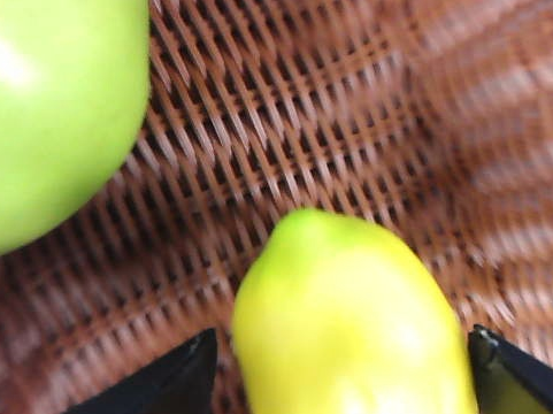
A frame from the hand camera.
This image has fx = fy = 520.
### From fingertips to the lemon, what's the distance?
approximately 2.1 cm

